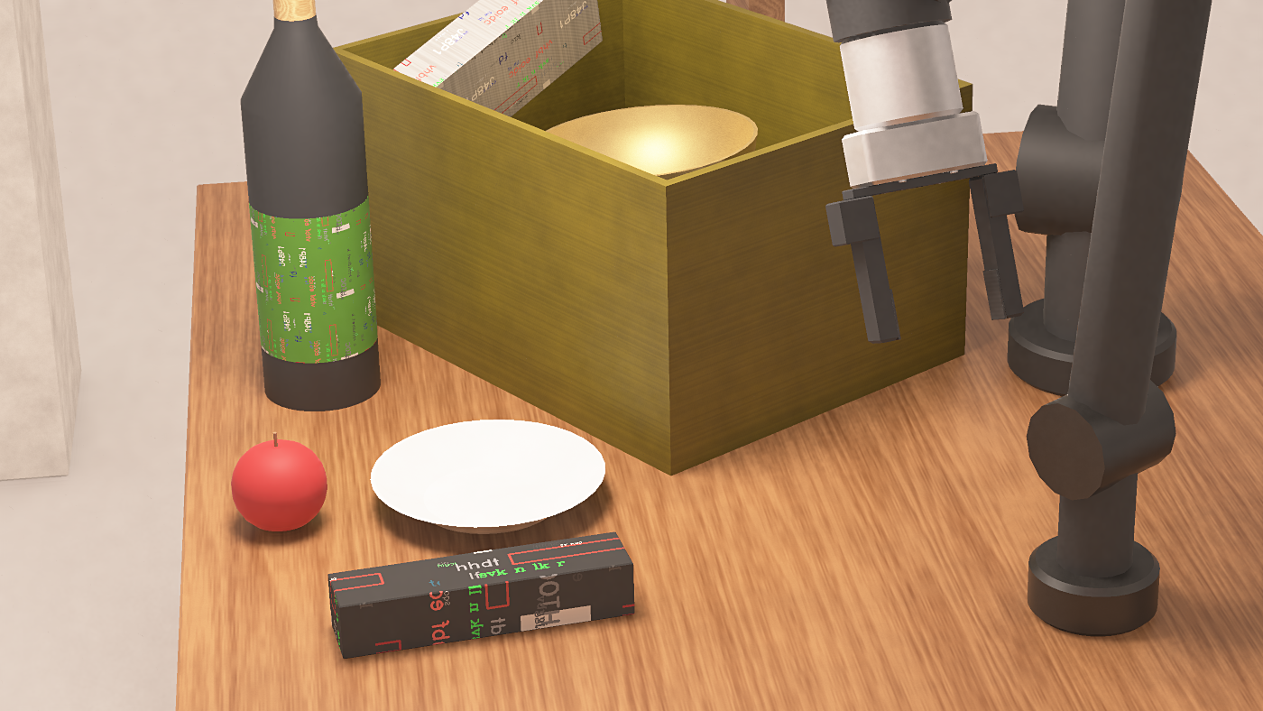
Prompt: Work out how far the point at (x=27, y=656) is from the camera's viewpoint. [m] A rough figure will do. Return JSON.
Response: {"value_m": 3.3}

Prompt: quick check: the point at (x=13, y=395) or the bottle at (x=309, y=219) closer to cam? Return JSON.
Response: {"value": "bottle at (x=309, y=219)"}

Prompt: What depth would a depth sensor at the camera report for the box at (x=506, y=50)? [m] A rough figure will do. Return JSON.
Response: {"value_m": 2.2}

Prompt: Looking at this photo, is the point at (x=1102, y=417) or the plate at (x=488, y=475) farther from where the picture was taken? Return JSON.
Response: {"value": "plate at (x=488, y=475)"}

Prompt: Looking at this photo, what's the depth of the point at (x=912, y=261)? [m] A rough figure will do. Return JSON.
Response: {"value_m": 2.1}

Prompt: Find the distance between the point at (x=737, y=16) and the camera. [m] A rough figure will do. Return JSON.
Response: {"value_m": 2.3}

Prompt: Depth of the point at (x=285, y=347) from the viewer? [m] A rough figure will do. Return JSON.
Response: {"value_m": 2.1}

